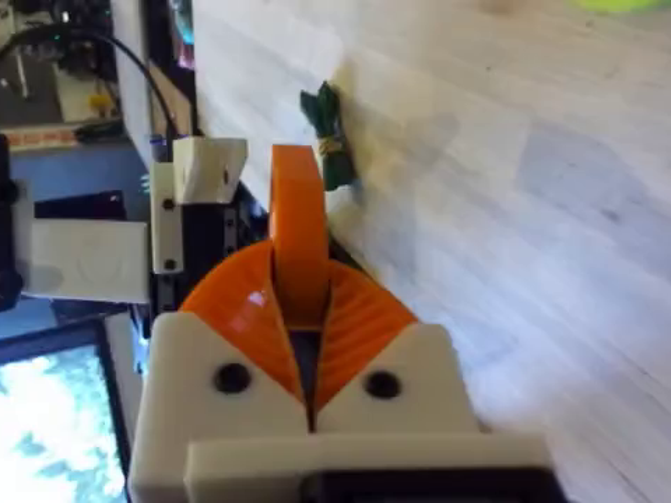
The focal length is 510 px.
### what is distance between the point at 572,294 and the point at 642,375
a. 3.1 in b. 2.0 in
b

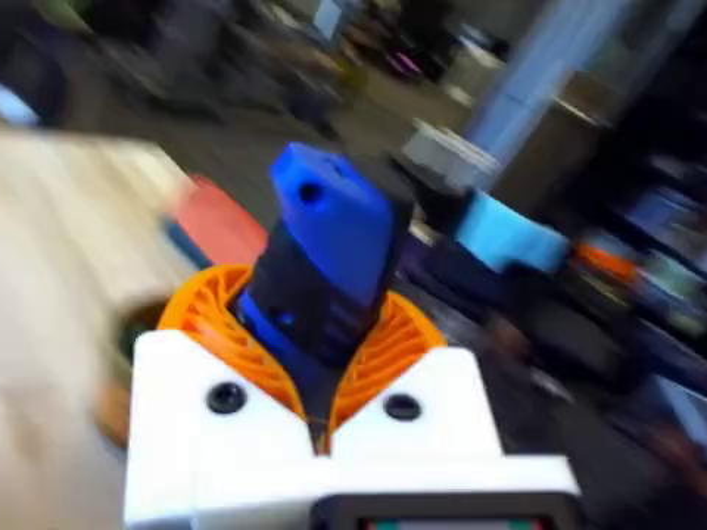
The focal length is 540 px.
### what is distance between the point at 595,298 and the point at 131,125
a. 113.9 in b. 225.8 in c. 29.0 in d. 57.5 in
a

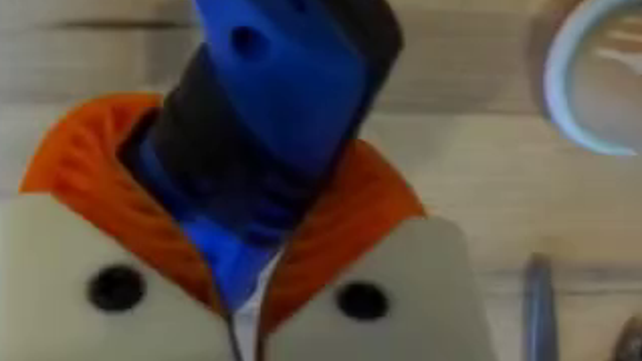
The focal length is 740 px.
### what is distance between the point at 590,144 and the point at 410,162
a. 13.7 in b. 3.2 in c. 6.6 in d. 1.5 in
b

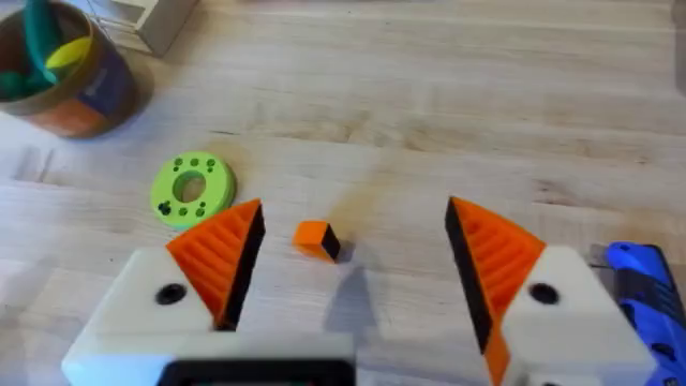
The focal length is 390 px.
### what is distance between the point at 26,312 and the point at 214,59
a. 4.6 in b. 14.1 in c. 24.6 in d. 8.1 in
b

